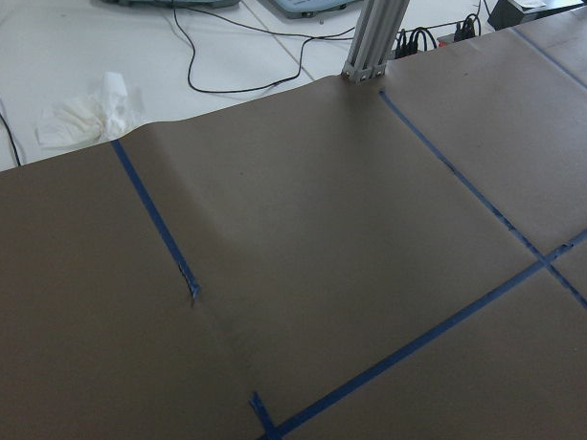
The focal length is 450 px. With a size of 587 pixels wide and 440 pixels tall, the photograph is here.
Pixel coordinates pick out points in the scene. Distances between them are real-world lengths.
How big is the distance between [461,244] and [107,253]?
410mm

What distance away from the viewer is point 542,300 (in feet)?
1.72

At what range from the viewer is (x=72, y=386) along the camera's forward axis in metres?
0.39

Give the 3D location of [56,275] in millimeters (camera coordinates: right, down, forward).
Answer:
(-236, 55, 444)

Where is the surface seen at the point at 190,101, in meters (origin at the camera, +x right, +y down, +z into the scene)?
(-0.174, -0.199, 0.748)

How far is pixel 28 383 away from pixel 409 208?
450 millimetres

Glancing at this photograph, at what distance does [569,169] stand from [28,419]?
29.18 inches

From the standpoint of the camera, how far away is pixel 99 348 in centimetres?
41.1

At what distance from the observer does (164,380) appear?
40.5 cm

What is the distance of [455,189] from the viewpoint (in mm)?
604

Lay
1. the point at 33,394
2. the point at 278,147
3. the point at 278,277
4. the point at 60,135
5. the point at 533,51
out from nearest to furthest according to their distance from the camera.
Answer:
1. the point at 33,394
2. the point at 278,277
3. the point at 278,147
4. the point at 60,135
5. the point at 533,51

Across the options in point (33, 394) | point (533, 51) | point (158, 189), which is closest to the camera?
point (33, 394)

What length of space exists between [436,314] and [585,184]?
35.5cm

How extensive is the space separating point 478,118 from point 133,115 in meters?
0.55

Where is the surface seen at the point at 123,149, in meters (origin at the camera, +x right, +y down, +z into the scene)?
(-0.209, -0.086, 0.546)

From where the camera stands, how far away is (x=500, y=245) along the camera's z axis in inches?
22.09

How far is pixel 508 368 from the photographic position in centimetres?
46.9

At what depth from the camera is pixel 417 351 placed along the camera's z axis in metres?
0.46

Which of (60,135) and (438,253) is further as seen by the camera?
(60,135)

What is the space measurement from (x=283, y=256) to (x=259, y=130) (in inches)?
7.76

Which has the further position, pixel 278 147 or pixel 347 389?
pixel 278 147

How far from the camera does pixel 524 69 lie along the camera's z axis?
2.639 feet

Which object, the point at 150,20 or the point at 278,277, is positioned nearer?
the point at 278,277
